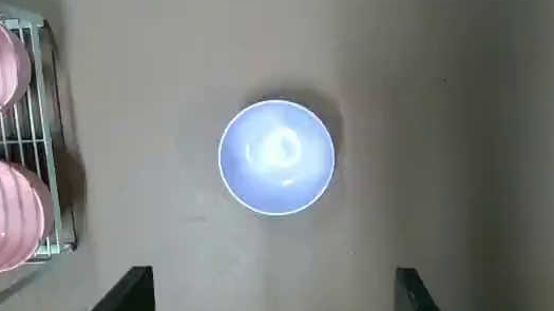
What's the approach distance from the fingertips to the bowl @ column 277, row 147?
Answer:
Approx. 367 millimetres
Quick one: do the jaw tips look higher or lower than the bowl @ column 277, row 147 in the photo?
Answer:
Lower
